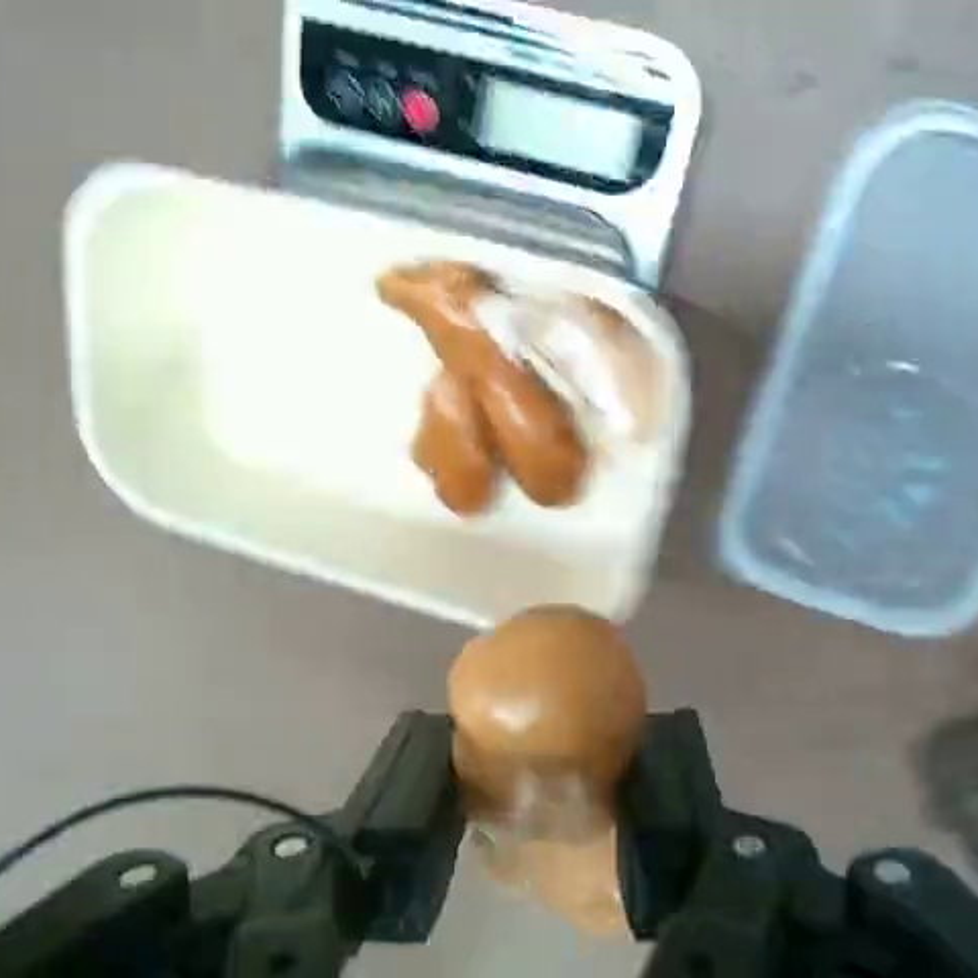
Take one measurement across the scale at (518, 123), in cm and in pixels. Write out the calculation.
Real span ≈ 15.0 cm
Edges: (284, 64), (688, 170)
Span in the image = √((688 - 284)² + (170 - 64)²) = 418 px
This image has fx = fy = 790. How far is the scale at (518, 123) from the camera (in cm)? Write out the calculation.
Depth = focal length × real span / span in the image = 790 × 15.0 / 418 = 28.3 cm
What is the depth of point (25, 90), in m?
0.32
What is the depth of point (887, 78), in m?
0.26
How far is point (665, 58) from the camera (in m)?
0.26
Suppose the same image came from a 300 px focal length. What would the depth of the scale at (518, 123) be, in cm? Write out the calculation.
Depth = focal length × real span / span in the image = 300 × 15.0 / 418 = 10.8 cm
